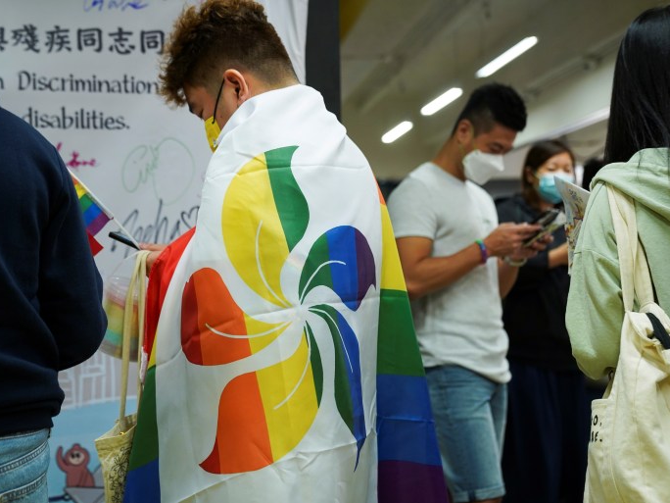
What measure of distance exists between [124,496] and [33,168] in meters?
0.68

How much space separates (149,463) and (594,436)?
0.87m

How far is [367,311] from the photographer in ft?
5.86

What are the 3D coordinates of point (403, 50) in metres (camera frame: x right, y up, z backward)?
(0.87, 2.58, -10.79)

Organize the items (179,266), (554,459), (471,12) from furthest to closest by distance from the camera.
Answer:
(471,12) → (554,459) → (179,266)

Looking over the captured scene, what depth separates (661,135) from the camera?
63.4 inches

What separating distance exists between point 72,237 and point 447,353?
1579 millimetres

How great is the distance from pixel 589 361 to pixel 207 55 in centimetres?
110

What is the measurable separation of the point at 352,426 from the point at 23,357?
65cm

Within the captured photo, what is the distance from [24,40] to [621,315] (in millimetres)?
2061

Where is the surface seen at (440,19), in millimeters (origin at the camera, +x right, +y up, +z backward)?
(1169, 2579, -9345)

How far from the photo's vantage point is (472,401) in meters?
2.84

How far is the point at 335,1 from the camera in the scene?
2.92 m

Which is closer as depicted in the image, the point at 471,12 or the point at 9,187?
the point at 9,187

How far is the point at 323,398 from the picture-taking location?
65.1 inches

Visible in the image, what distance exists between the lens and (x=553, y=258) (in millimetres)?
3633

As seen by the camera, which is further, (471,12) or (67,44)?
(471,12)

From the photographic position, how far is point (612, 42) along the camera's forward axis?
9698 millimetres

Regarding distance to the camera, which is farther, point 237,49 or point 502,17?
point 502,17

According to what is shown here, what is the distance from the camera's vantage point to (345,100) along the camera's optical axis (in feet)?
46.3

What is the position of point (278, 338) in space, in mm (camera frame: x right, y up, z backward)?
(-110, -170, -1638)

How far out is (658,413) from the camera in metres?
1.43

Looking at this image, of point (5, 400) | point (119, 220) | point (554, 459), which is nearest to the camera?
point (5, 400)
